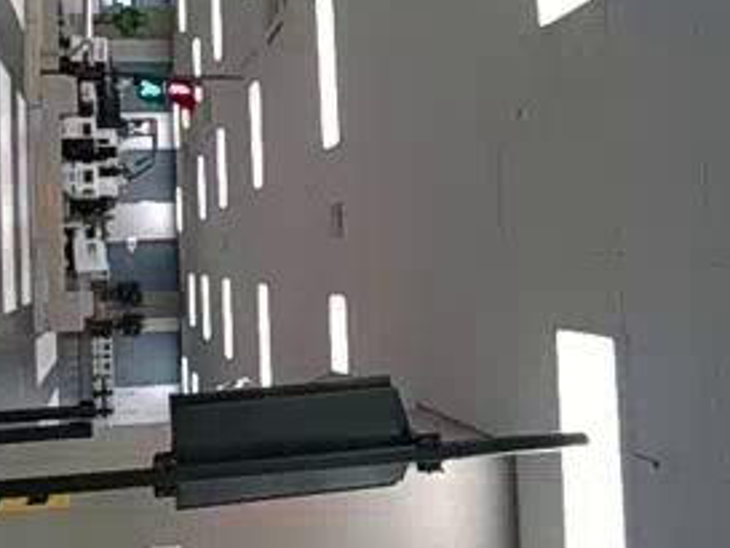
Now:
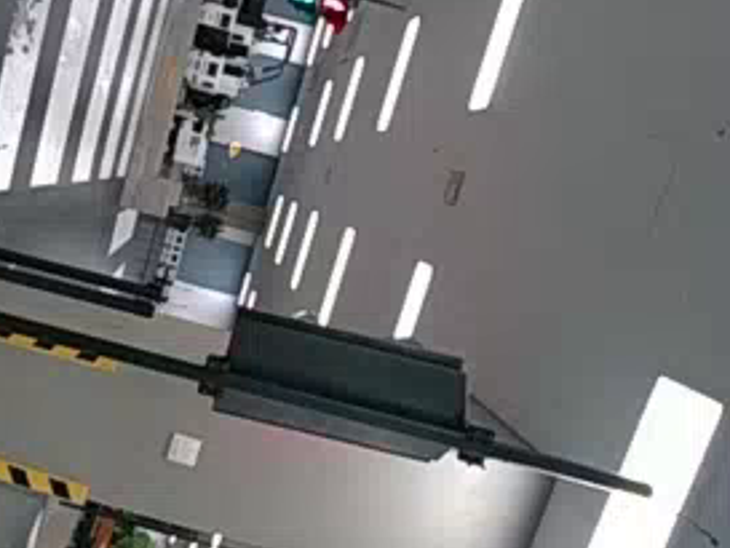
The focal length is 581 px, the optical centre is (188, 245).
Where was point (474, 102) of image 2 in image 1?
[327, 141]
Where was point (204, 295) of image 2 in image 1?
[148, 393]
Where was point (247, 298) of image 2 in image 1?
[190, 382]
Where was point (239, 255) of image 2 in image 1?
[170, 342]
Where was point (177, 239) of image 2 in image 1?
[105, 346]
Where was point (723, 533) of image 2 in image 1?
[658, 452]
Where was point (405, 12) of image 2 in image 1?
[243, 79]
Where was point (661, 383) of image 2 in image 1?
[560, 336]
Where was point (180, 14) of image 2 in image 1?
[42, 135]
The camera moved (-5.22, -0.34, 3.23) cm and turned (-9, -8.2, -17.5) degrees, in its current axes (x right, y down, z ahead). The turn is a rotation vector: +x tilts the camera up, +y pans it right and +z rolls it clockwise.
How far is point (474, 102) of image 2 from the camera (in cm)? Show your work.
In image 1: (327, 141)
Lens distortion: small
Without the rotation = (327, 141) rotated by (9, 8.2, 17.5) degrees = (467, 102)
Disparity in x = 467 - 474 = -7 px, too small to triangulate
Estimated depth ≈ 405.0 cm
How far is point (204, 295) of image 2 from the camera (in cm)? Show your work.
In image 1: (148, 393)
Lens distortion: small
Without the rotation = (148, 393) rotated by (9, 8.2, 17.5) degrees = (202, 294)
Disparity in x = 202 - 204 = -2 px, too small to triangulate
Estimated depth ≈ 1134.6 cm
